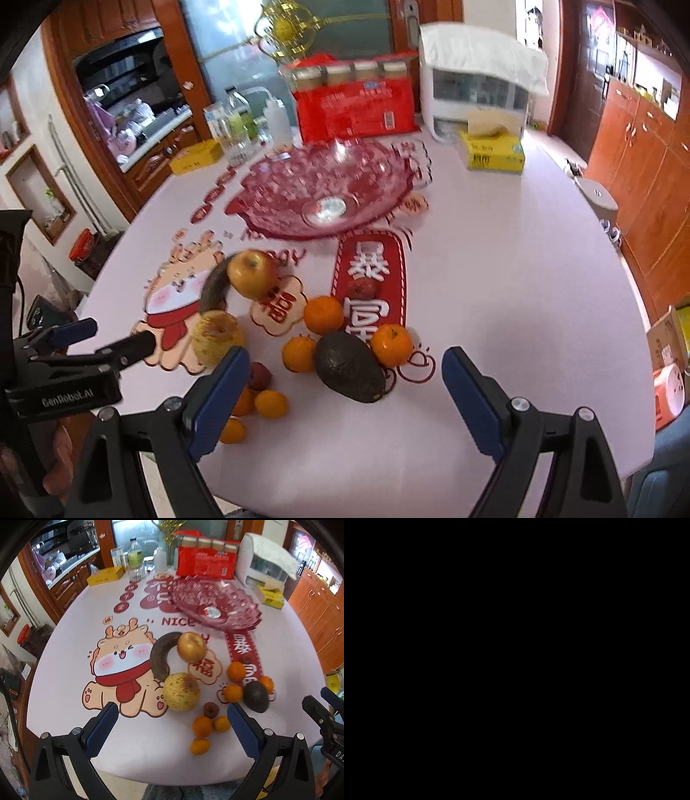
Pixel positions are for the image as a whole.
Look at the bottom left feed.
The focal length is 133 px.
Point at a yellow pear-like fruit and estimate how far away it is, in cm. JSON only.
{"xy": [181, 691], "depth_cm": 20.8}
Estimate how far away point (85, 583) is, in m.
1.208
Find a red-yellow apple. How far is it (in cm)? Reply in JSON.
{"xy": [191, 647], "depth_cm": 25.3}
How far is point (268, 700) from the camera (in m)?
0.218
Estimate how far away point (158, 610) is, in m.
0.380
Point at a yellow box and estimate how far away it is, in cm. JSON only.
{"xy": [105, 576], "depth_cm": 47.1}
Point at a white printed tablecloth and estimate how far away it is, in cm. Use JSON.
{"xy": [64, 653], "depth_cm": 31.3}
